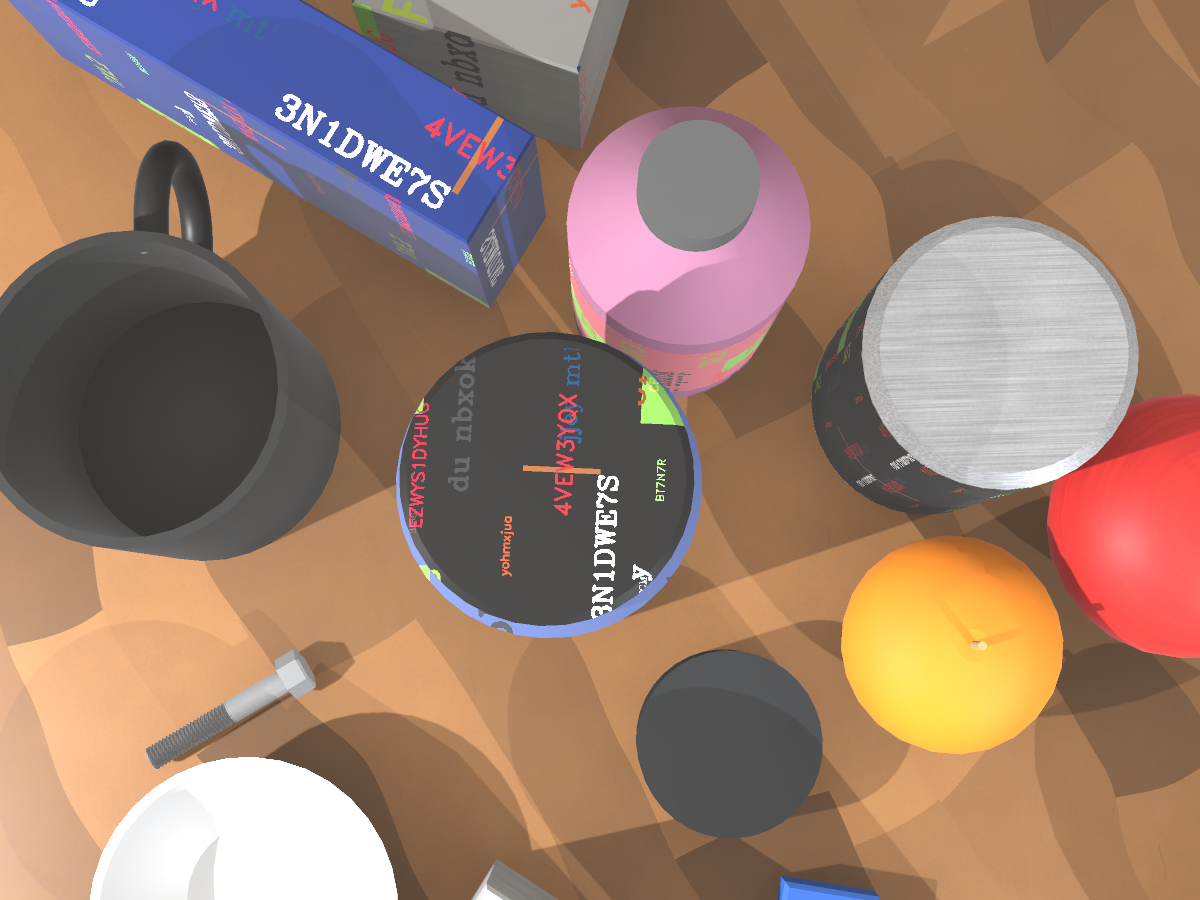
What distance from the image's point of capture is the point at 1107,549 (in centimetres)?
46.3

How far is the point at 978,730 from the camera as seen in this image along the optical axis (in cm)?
46.7

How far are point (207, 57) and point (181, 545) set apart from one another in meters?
0.14

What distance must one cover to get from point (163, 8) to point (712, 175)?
0.17m

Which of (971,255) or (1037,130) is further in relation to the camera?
(1037,130)

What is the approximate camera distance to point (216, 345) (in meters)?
0.53

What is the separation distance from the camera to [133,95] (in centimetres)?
53.2

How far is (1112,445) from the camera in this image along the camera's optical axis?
1.548 feet

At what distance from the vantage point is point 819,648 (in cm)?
52.1

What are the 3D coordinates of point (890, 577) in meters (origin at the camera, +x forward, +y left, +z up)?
(0.477, -0.087, -0.038)

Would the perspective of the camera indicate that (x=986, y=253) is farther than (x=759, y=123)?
No

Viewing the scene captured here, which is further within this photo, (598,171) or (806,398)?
(806,398)

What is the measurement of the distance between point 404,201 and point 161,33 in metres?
0.08

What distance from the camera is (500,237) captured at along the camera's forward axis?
48.0 cm

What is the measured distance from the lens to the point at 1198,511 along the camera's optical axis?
452mm

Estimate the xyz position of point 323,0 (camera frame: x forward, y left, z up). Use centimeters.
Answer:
(54.4, 9.5, 15.4)

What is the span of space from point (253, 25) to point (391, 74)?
0.04m
